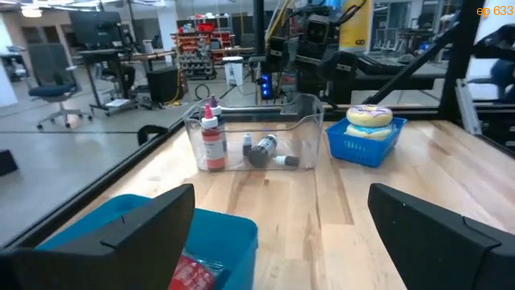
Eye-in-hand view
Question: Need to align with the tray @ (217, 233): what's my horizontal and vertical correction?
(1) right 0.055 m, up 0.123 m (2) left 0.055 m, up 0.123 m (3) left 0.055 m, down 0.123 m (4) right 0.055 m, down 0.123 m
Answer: (3)

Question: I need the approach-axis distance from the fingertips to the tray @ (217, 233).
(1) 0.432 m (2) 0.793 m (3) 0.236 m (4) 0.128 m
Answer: (4)

